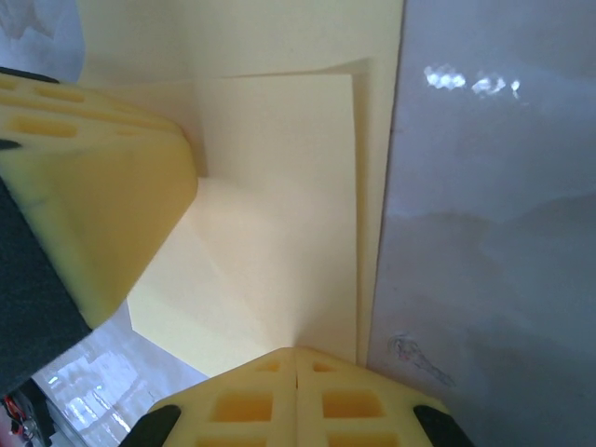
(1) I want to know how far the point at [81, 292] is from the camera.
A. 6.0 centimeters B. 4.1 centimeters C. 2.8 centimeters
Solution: A. 6.0 centimeters
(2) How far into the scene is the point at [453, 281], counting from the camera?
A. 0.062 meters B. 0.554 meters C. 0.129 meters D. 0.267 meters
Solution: A. 0.062 meters
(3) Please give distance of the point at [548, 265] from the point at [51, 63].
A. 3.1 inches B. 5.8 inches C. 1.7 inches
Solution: B. 5.8 inches
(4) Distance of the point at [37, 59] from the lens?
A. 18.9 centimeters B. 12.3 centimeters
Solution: B. 12.3 centimeters
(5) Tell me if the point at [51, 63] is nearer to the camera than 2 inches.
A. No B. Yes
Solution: A. No
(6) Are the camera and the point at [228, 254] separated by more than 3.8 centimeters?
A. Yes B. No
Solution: A. Yes
